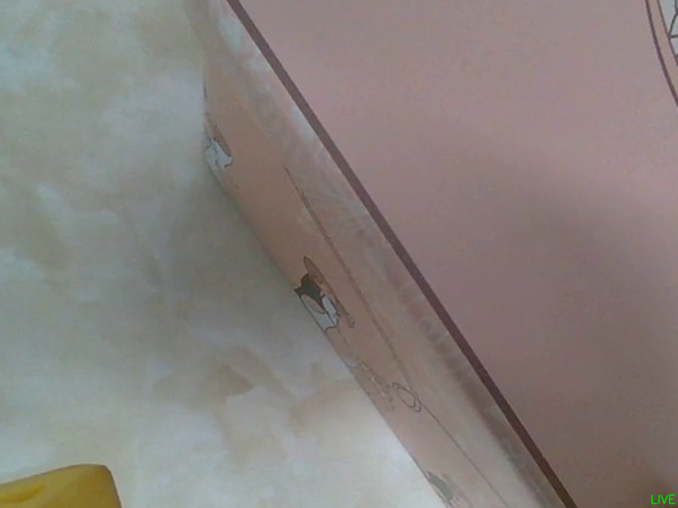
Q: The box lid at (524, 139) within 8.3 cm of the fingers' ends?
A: Yes
